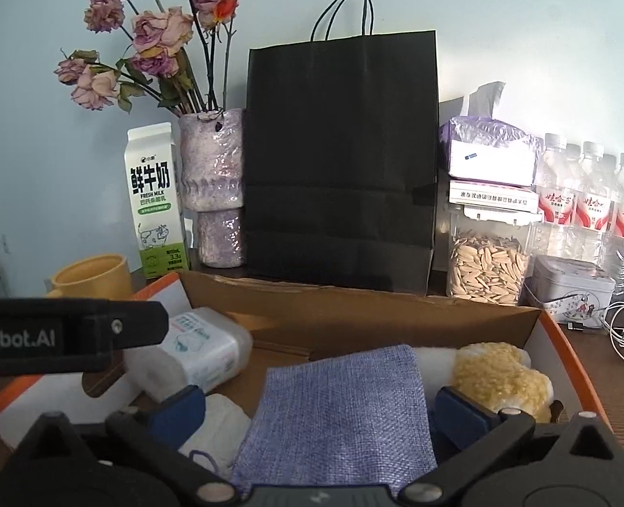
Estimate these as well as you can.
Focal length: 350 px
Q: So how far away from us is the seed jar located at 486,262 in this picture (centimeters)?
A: 37.8 cm
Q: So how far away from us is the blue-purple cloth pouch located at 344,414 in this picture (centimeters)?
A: 16.0 cm
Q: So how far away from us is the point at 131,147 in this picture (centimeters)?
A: 45.5 cm
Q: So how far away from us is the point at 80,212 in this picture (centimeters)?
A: 81.6 cm
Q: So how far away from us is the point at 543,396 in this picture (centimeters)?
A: 14.2 cm
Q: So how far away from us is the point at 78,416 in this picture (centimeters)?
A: 18.6 cm
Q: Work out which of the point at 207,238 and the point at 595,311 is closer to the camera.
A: The point at 595,311
